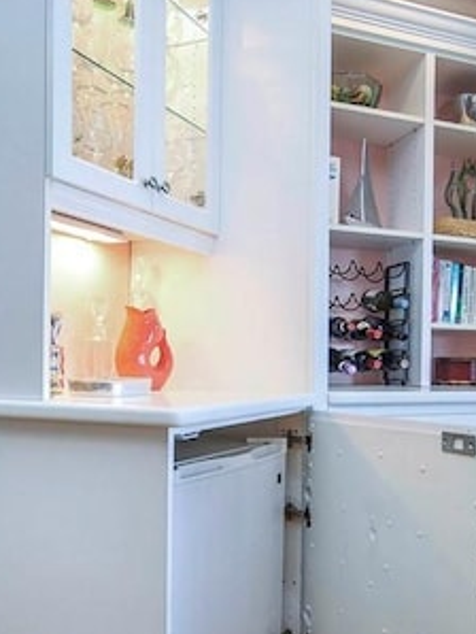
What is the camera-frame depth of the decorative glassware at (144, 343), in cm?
176.9
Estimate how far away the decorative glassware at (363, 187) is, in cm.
237.5
